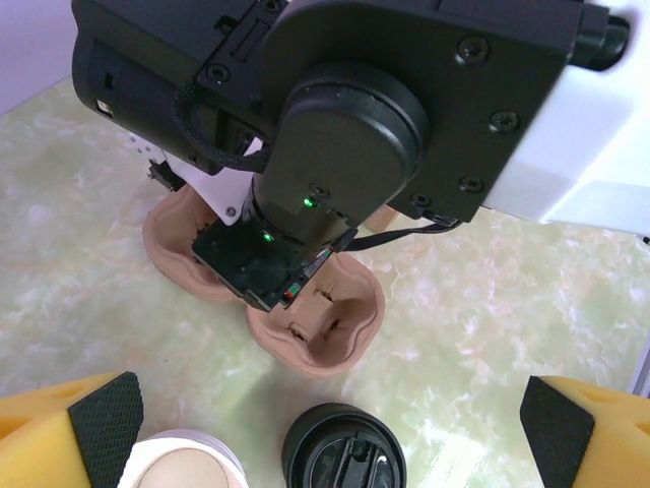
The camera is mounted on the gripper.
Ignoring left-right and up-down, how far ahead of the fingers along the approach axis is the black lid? 0.107 m
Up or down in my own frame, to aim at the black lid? Down
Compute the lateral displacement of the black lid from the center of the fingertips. Right by 0.006 m
